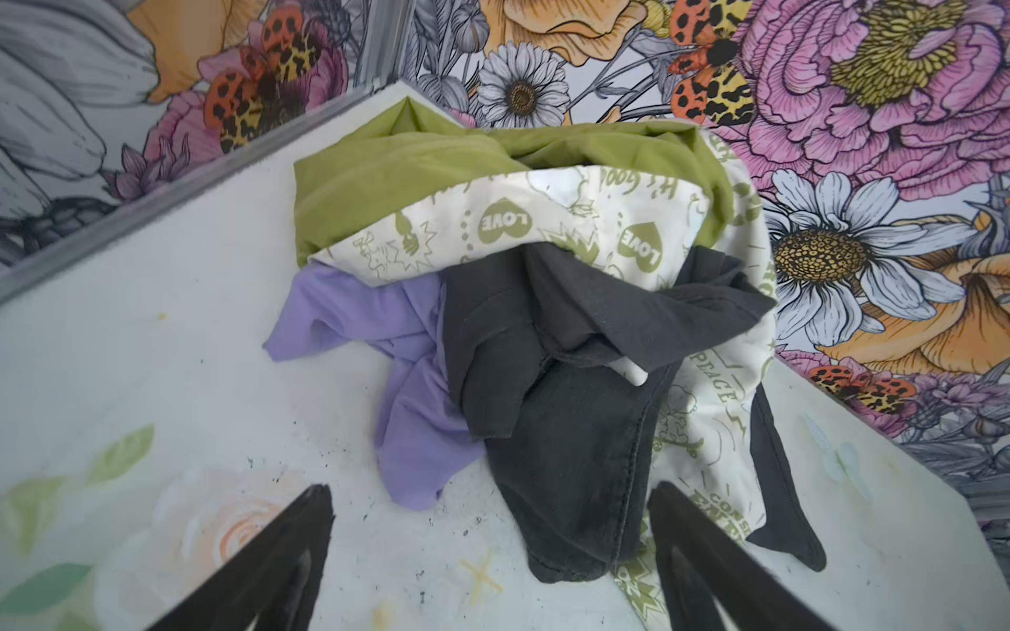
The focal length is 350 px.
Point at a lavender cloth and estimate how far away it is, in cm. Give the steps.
Location: (334, 309)
Opposite edges: (309, 263), (476, 458)
Span in pixels = √((476 - 309)² + (458 - 263)²) = 257 px
Actual span ≈ 16.6 cm
Distance from the camera = focal length × actual span / span in pixels = 350 × 16.6 / 257 = 22.6 cm
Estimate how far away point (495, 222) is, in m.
0.186
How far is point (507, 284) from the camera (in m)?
0.231
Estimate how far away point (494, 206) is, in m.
0.189
